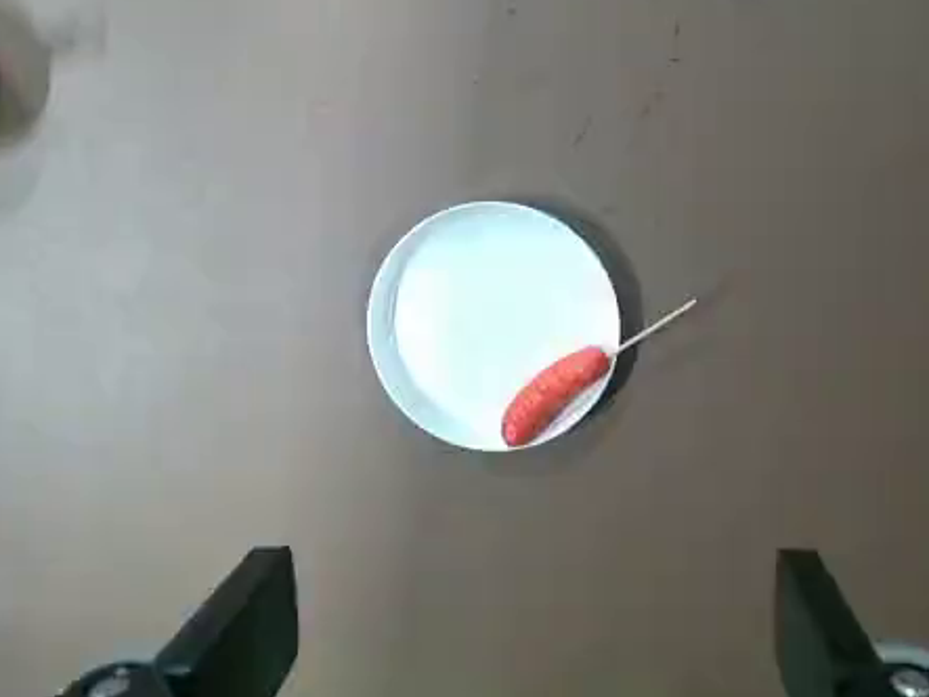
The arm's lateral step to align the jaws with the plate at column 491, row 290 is 6.2 cm to the left.
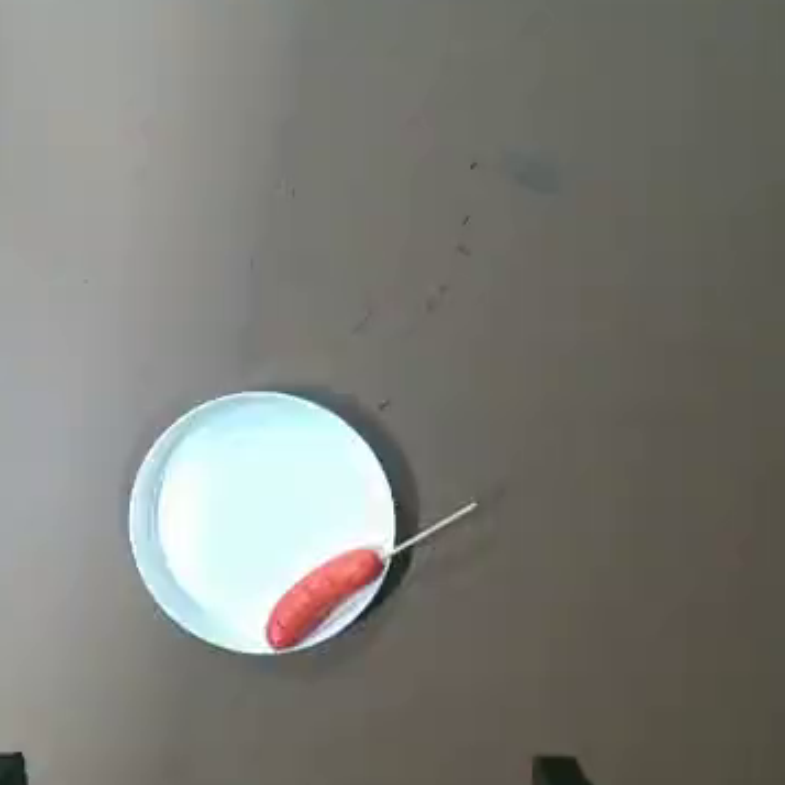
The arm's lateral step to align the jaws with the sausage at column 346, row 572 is 1.6 cm to the right.
